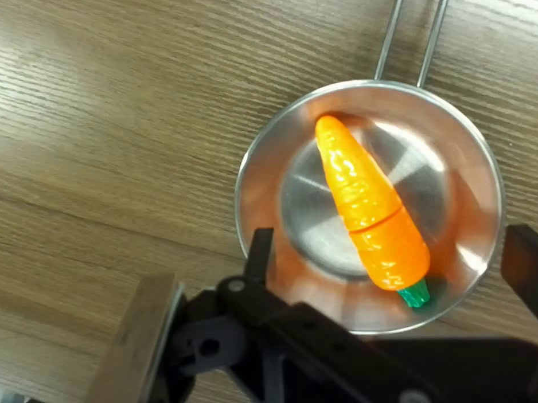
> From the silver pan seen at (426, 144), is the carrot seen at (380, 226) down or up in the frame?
down
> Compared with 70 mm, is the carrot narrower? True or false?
True.
